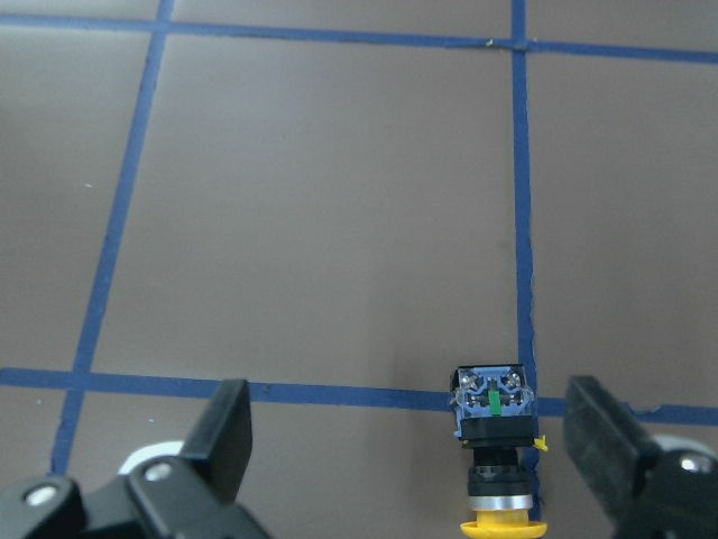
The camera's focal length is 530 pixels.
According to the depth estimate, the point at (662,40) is 14.0 inches from the camera.
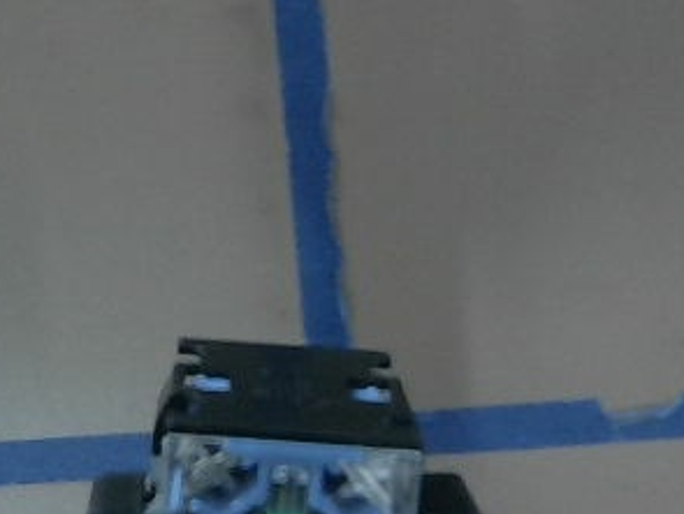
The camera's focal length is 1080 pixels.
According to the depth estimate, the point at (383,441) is 5.5 inches from the camera.
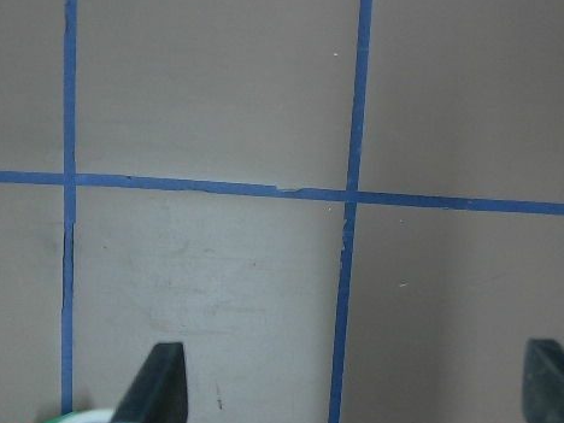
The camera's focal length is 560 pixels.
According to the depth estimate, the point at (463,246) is 18.5 inches from the camera.
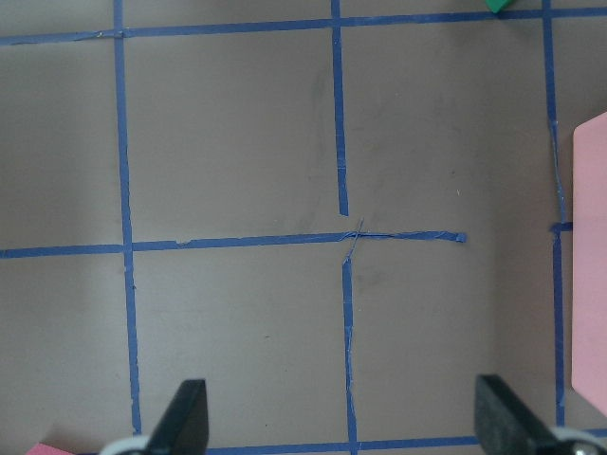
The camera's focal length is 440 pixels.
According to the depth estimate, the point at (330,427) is 19.4 inches from the camera.
